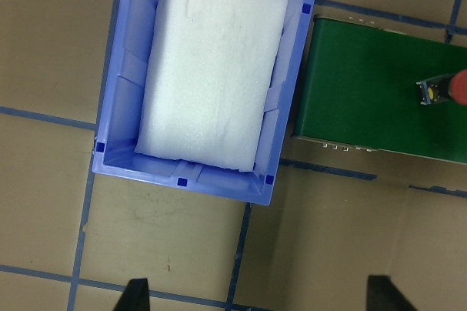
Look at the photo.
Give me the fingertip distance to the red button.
36.8 centimeters

